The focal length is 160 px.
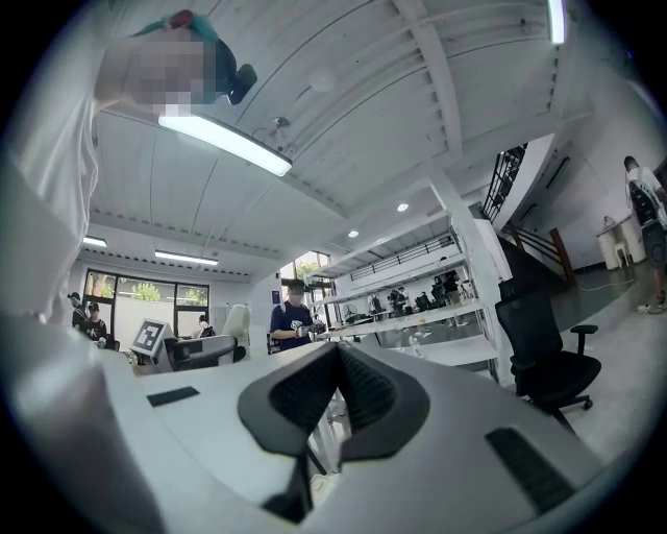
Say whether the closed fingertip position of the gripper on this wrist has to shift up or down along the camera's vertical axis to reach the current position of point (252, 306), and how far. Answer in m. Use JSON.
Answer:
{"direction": "down", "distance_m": 1.198}

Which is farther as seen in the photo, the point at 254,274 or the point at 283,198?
the point at 254,274

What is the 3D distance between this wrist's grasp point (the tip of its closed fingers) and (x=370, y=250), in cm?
172.7

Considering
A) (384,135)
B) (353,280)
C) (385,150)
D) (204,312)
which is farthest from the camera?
(353,280)

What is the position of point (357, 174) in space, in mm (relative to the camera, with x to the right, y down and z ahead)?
(292, -1226, 1952)

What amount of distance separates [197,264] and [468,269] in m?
5.315

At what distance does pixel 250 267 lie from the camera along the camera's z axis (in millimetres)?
4172

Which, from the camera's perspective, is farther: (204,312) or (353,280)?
(353,280)

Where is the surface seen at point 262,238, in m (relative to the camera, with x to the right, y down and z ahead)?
(-1.456, -0.535, 2.911)

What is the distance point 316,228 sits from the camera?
9.832ft

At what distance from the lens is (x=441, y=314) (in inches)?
45.36

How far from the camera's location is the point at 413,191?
6.701 ft

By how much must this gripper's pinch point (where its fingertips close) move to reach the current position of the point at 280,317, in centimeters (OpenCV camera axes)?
(-56.3, 48.2, 142.7)

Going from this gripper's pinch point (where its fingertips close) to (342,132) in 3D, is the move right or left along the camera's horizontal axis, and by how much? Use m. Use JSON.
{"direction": "right", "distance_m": 0.069}

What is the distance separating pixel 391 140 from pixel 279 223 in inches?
82.62

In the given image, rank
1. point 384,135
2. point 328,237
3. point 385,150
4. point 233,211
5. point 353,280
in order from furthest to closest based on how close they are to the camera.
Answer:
point 353,280 > point 328,237 > point 233,211 > point 385,150 > point 384,135

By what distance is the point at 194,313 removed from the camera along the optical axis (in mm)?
3420

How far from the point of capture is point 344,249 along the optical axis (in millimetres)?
8679

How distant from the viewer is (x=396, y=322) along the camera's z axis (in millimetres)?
1408

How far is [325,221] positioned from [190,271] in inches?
154.86

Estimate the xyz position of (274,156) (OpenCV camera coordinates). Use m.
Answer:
(-0.529, -0.931, 1.150)

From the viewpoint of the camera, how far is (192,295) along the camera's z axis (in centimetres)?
350.2

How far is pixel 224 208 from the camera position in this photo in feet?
6.395

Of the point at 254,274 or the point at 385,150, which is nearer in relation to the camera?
the point at 385,150

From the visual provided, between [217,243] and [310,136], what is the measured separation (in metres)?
2.541

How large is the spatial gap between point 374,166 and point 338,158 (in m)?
0.520

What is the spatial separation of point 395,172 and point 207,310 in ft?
17.942
